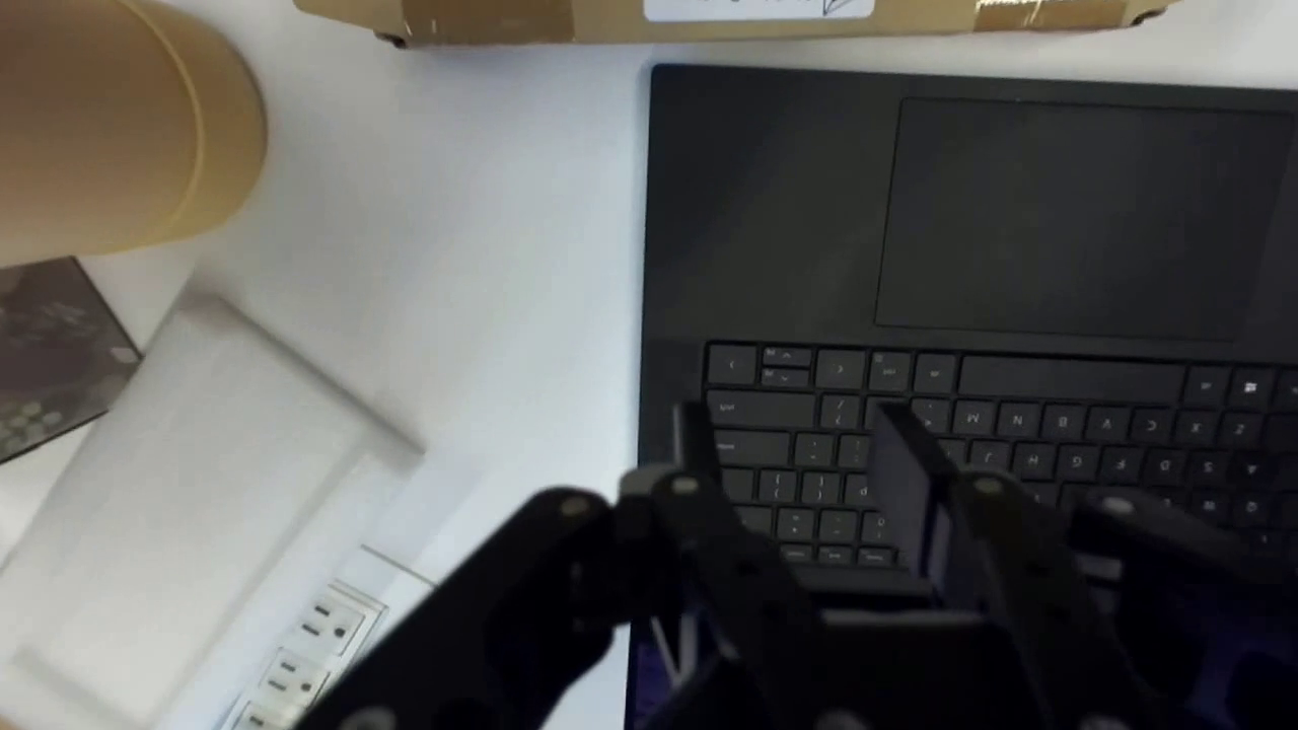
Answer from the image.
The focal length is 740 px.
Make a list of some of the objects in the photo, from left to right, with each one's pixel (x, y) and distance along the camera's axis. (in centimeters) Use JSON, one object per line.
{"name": "dark printed card", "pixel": [65, 357], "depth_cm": 29.4}
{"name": "brown cardboard cylinder", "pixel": [125, 124], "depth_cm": 22.4}
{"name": "white power strip", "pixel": [371, 593], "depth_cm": 35.8}
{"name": "black laptop", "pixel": [1074, 287], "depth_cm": 30.5}

